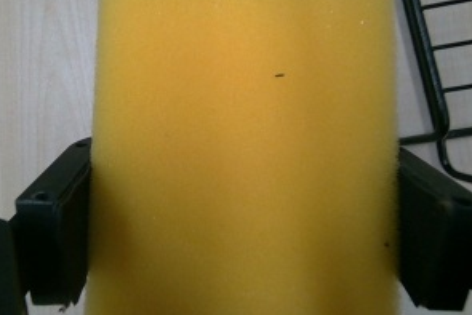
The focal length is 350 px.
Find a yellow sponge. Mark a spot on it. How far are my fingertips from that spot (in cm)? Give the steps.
Where the fingertips would meet: at (225, 149), depth ~ 11.2 cm
Yellow sponge: at (244, 207), depth ~ 7.2 cm
Ahead = object depth - fingertip depth = 7.2 - 11.2 = -4.0 cm
Right of the fingertips ~ 0.1 cm
Down from the fingertips ~ 1.0 cm
Distance = sqrt(ahead**2 + right**2 + down**2) = sqrt((-4.0)**2 + 0.1**2 + 1.0**2) = 4.1 cm
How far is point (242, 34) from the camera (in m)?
0.073
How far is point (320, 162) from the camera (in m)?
0.073
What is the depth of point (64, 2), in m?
0.196
